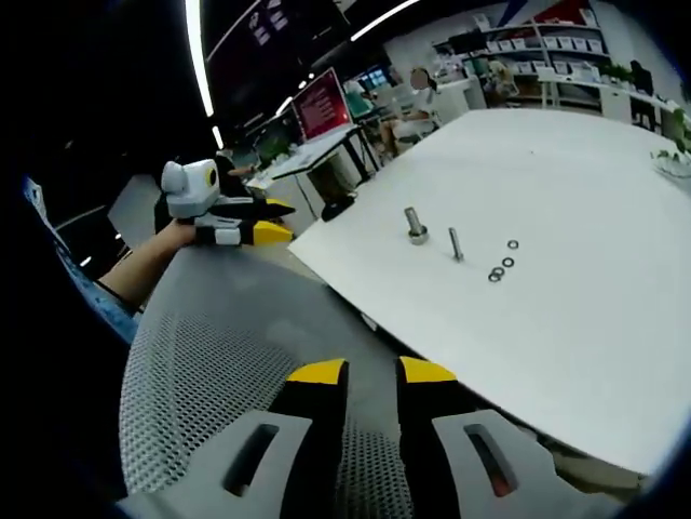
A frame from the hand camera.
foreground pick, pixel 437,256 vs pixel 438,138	pixel 437,256
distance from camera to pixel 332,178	93 in
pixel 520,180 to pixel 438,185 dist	8 in
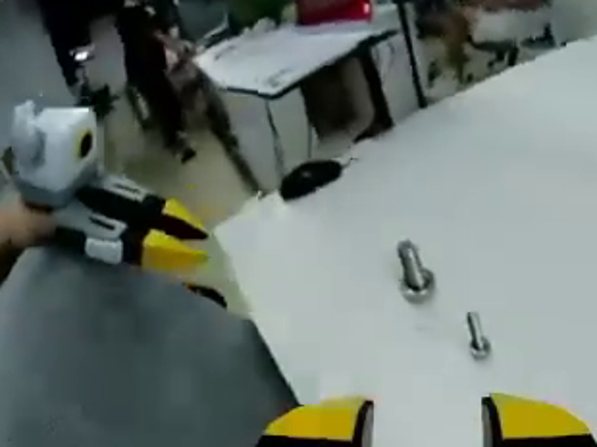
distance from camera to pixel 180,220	15 in
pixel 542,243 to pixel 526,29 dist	101 in
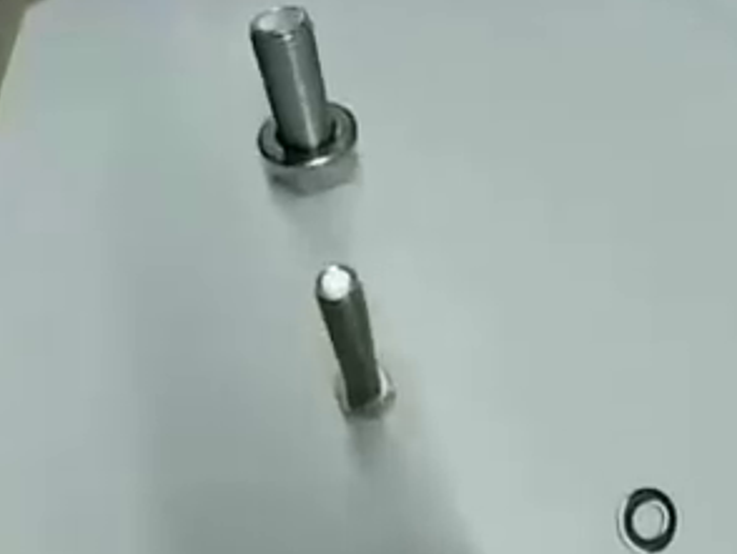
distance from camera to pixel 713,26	11 in
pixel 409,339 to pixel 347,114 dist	4 in
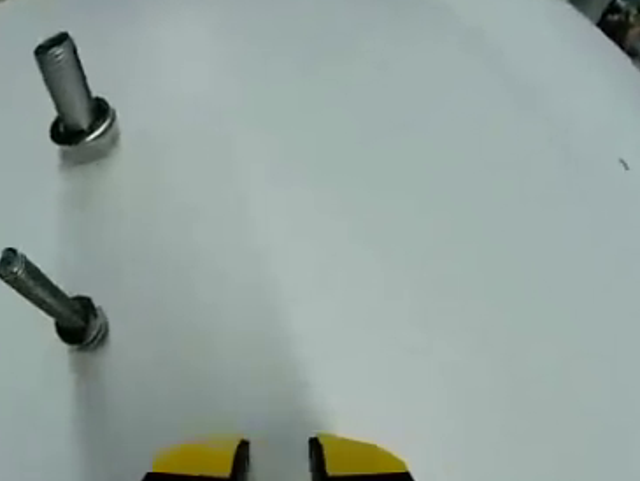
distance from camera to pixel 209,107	8 in
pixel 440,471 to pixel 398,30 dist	13 in
